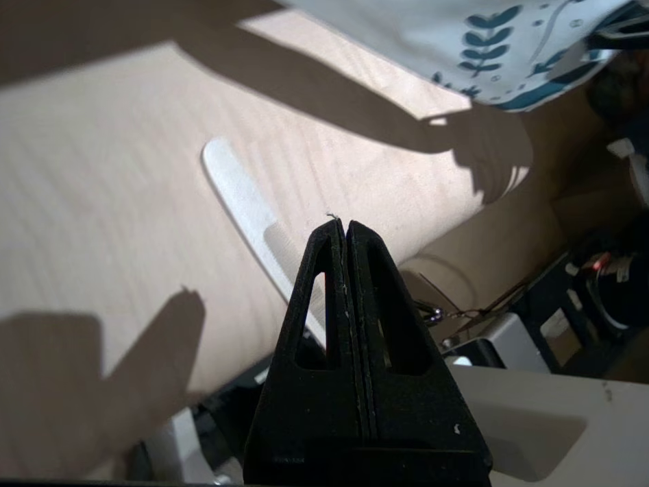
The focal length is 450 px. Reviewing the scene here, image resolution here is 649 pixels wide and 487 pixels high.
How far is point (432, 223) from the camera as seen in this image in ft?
1.189

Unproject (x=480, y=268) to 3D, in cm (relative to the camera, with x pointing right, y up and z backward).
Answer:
(47.0, -7.6, -136.3)

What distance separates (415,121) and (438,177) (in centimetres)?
5.0

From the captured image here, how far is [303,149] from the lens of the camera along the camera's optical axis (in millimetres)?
316

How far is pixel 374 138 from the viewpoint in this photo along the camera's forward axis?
13.64 inches

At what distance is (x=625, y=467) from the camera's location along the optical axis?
0.244 meters

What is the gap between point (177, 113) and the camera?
27.3 centimetres

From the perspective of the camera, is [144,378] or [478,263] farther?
[478,263]

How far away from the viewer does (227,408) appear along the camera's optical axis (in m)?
0.803

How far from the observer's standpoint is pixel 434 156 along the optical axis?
0.368 meters

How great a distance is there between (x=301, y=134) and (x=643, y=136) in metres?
1.246

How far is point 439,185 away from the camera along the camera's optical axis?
1.200ft

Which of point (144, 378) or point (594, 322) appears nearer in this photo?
point (144, 378)

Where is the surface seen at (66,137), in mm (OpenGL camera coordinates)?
(-144, 59, -243)

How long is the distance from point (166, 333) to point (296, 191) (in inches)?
4.98

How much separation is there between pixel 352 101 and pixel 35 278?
0.244 meters

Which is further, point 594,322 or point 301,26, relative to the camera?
point 594,322

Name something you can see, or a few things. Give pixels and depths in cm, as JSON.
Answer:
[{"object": "comb", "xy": [250, 203], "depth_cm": 29.0}]
